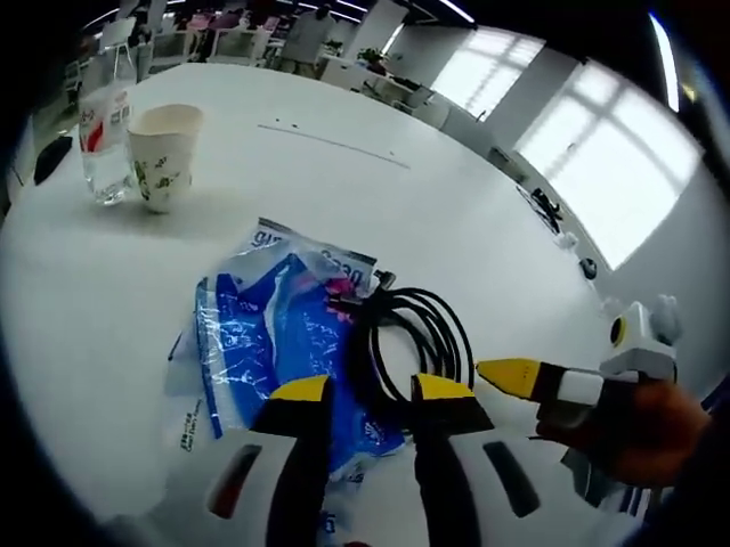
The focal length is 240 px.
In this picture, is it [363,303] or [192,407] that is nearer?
[192,407]

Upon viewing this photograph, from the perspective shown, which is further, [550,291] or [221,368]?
[550,291]

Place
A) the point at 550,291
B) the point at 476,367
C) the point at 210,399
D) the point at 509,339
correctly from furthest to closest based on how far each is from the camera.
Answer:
1. the point at 550,291
2. the point at 509,339
3. the point at 476,367
4. the point at 210,399

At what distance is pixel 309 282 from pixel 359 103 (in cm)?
72.0

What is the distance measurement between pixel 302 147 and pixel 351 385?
314mm

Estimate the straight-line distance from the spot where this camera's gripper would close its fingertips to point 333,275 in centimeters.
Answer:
7.1

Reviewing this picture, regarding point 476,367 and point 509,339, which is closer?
point 476,367

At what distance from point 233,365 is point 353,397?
72 mm

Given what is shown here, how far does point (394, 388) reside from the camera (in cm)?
14.7

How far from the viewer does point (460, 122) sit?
1.392 metres

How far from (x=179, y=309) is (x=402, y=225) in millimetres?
252

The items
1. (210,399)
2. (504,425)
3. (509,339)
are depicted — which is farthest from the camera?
(509,339)

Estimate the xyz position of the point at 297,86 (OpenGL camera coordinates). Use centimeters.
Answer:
(-21.8, 53.9, -52.3)

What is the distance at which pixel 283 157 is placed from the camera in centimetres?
27.0

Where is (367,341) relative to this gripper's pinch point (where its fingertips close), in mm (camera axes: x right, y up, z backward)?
(0, 4, -32)

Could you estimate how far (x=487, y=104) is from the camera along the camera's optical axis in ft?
8.115

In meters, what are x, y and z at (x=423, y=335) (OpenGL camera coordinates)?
(0.045, -0.056, -0.201)

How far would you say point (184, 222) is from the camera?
156 mm

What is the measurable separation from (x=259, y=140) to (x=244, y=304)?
261mm

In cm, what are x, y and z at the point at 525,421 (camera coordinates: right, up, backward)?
(17.7, -17.4, -19.5)

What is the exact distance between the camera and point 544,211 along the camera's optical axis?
1190 mm

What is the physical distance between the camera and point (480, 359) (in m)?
0.222

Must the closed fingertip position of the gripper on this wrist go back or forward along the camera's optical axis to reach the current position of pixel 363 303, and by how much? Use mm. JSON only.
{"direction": "forward", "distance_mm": 48}

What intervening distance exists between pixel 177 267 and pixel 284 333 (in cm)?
10.1

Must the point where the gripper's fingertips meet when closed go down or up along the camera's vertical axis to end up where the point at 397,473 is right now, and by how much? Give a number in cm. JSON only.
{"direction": "down", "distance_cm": 8.9}

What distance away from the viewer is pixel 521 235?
0.560m

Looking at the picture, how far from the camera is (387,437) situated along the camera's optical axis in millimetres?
126
